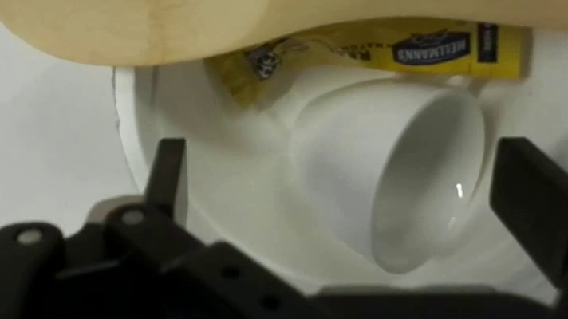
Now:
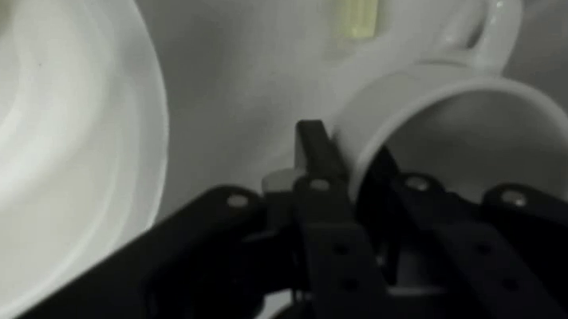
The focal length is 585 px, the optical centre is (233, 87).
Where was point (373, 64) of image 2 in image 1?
out of view
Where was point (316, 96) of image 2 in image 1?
out of view
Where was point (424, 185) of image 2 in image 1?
on the gripper
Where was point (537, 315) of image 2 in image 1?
on the gripper
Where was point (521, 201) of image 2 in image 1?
on the gripper
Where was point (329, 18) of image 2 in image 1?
out of view
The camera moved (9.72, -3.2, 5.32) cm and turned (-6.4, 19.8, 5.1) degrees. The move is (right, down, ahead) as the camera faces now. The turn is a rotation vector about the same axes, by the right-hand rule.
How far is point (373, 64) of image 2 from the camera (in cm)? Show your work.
In image 1: out of view, so can't triangulate
Estimated depth ≈ 19.9 cm
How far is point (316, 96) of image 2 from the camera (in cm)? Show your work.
In image 1: out of view, so can't triangulate
Estimated depth ≈ 20.1 cm
